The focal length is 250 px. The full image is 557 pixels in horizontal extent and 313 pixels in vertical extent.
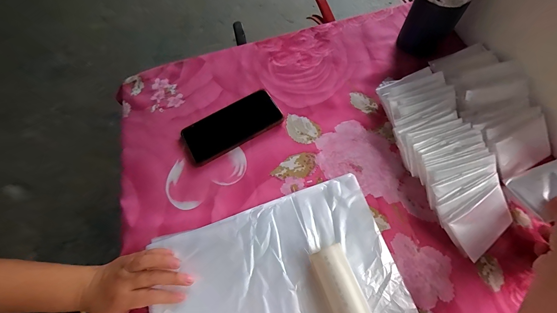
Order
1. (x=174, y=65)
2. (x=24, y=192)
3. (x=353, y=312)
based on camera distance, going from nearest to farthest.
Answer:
1. (x=353, y=312)
2. (x=174, y=65)
3. (x=24, y=192)

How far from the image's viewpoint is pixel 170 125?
42.6 cm

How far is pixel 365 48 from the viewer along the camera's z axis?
46.8cm

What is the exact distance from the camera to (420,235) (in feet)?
1.071

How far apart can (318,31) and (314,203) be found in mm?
353

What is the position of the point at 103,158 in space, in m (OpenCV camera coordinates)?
(-0.829, 0.011, 1.168)

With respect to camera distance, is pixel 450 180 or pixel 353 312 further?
pixel 450 180

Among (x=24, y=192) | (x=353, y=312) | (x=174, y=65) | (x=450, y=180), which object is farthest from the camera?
(x=24, y=192)

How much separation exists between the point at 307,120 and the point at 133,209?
0.307 meters

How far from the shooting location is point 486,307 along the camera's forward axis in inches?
11.37

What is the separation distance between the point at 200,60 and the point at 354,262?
0.438 m

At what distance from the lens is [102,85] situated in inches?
40.52

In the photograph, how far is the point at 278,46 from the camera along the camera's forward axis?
0.488 meters

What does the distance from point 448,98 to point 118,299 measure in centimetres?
50.9

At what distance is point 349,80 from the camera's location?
438 millimetres

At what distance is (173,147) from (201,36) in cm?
129.2

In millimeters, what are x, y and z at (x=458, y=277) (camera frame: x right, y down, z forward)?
(223, 150, 305)

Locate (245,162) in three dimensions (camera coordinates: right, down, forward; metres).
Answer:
(-0.051, 0.009, 0.390)

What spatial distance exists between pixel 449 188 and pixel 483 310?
5.65 inches

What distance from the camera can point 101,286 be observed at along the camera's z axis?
30.2cm

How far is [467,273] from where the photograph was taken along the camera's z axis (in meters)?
0.306

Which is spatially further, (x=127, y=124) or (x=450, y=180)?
(x=127, y=124)

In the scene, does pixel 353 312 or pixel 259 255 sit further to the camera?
pixel 259 255
